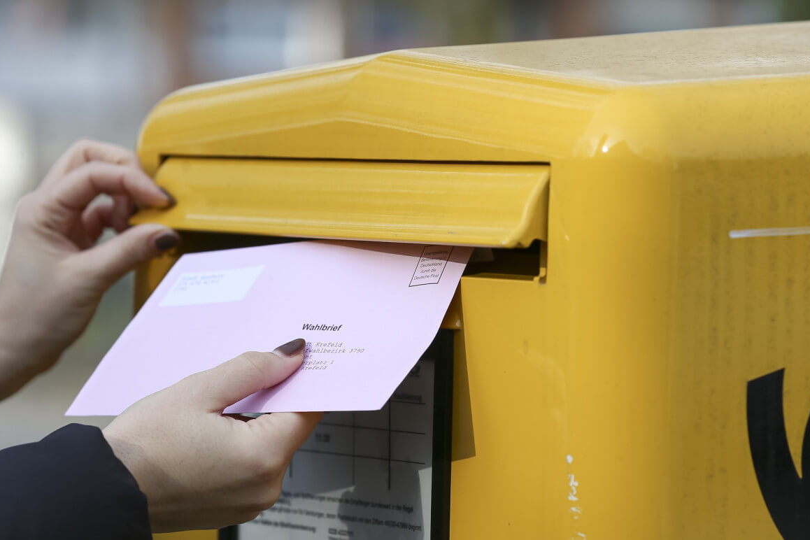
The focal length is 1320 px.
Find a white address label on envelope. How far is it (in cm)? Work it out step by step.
Position in the image: (211, 286)
Edge pixels: (158, 304), (262, 271)
Apparent size = √((262 - 158)² + (304 - 271)²) = 109 px
Real size ≈ 7.1 cm
Distance = focal length · real size / apparent size = 1320 · 7.1 / 109 = 86.0 cm
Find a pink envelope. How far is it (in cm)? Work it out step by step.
Position in the image: (276, 309)
Edge pixels: (96, 368), (454, 292)
Apparent size = √((454 - 96)² + (368 - 292)²) = 366 px
Real size ≈ 22.5 cm
Distance = focal length · real size / apparent size = 1320 · 22.5 / 366 = 81.1 cm
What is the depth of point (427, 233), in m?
0.769
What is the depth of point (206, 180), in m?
0.897
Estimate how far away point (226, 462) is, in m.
0.748
